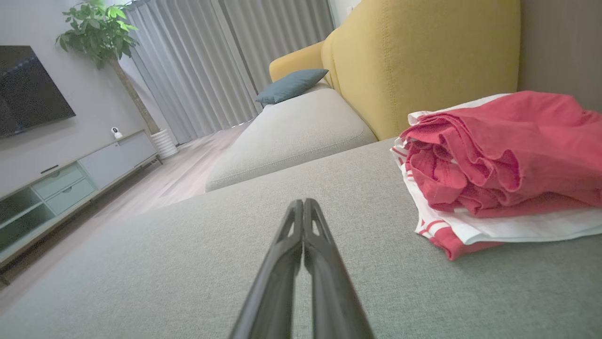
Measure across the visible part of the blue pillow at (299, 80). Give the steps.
Actual size ≈ 53.4 cm
Edges: (261, 102), (322, 69)
Apparent size = √((322 - 261)² + (102 - 69)²) = 69 px
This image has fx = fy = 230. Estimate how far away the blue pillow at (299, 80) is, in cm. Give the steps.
Depth = focal length · actual size / apparent size = 230 · 53.4 / 69 = 178.0 cm
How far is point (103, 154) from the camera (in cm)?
225.8
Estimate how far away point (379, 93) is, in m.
0.573
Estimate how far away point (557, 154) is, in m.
0.165
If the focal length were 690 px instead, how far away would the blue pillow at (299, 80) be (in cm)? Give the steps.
Depth = focal length · actual size / apparent size = 690 · 53.4 / 69 = 534.0 cm
